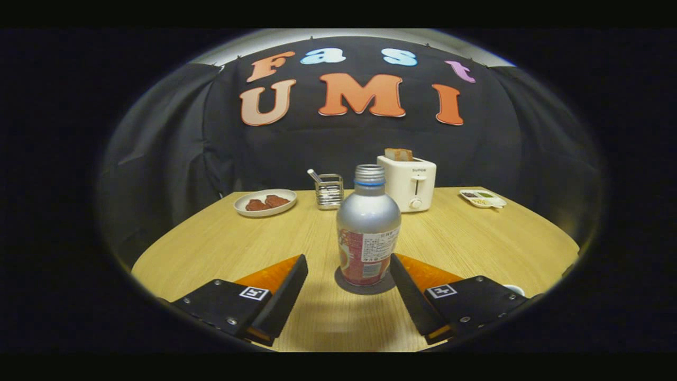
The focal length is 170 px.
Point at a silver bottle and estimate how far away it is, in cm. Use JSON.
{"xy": [368, 222], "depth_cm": 16.4}
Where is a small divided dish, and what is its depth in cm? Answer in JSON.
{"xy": [482, 198], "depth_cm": 49.5}
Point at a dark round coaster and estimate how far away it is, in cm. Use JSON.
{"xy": [346, 284], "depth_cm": 23.1}
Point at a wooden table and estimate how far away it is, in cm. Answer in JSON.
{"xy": [222, 244], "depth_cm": 32.2}
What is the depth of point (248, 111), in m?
0.75
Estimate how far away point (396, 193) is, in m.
0.46
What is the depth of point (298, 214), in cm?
48.2
